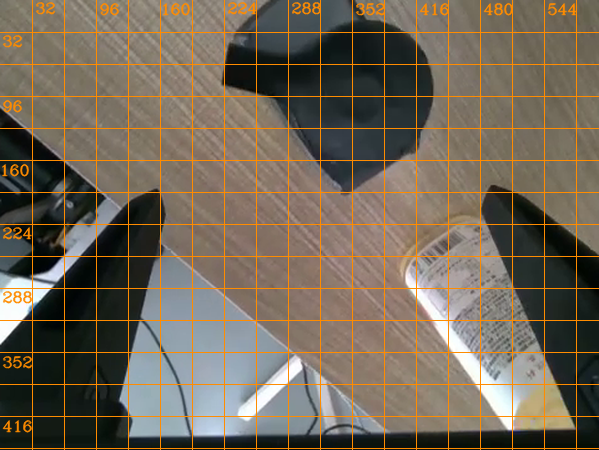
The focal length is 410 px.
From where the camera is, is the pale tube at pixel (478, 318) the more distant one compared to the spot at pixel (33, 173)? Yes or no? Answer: No
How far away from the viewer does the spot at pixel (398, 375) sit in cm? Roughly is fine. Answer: 29
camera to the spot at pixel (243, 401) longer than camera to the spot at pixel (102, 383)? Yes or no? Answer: Yes
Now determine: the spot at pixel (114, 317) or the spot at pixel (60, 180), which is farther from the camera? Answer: spot at pixel (60, 180)
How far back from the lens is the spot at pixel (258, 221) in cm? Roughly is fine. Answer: 24
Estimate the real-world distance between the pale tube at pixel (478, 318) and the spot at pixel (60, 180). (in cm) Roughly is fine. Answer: 78
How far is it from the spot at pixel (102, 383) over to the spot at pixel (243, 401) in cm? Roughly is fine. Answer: 126
